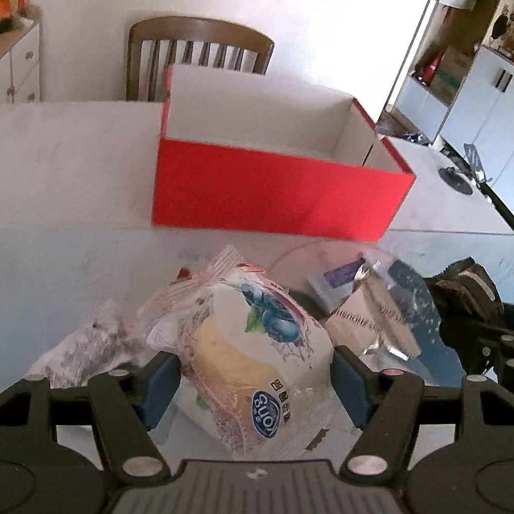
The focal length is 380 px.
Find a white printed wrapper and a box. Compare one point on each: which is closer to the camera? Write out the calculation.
White printed wrapper: at (254, 358), depth: about 13.1 cm
Box: at (254, 153), depth: about 34.2 cm
Compare the depths: 13.1 < 34.2
Closer to the camera: white printed wrapper
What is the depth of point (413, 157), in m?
0.691
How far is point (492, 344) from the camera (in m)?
0.170
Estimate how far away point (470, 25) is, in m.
2.192
